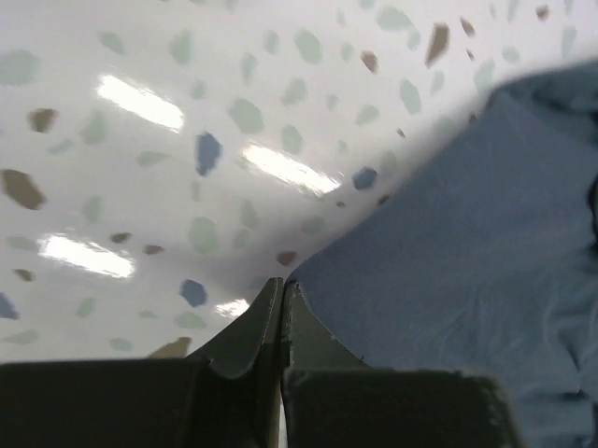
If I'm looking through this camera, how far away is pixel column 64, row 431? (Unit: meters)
That's 0.030 m.
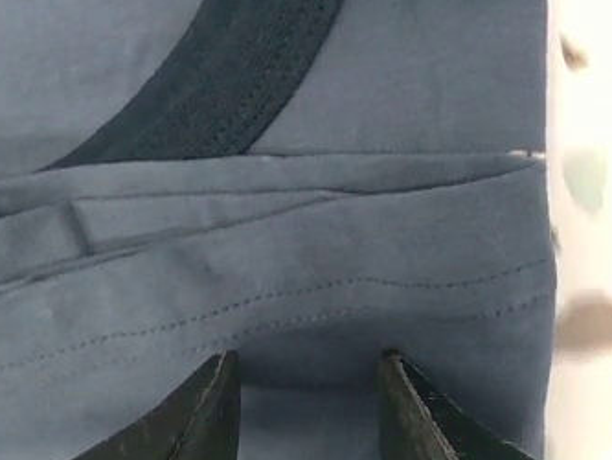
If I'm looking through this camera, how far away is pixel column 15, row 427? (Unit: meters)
That's 0.171 m.
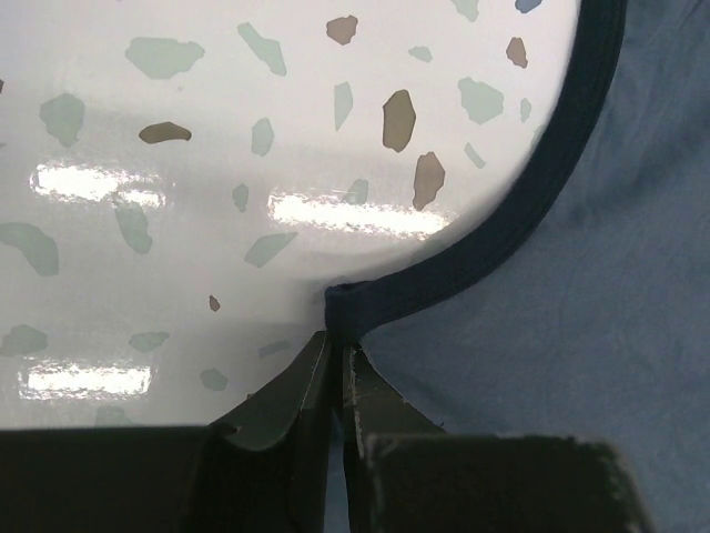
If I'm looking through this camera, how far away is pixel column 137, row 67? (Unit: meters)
That's 0.124 m.
